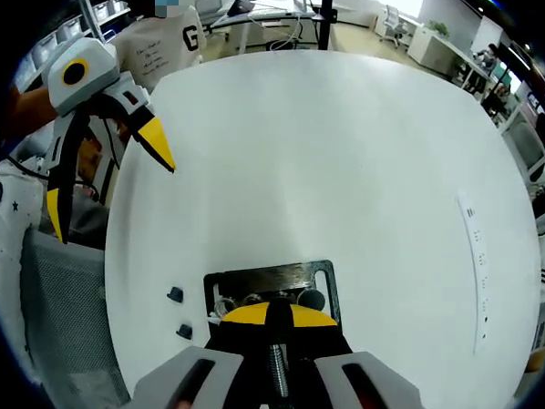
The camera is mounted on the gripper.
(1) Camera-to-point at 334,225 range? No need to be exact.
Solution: Estimated at 21 cm.
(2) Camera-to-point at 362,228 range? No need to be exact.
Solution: Estimated at 21 cm.
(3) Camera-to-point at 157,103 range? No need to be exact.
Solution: Estimated at 33 cm.
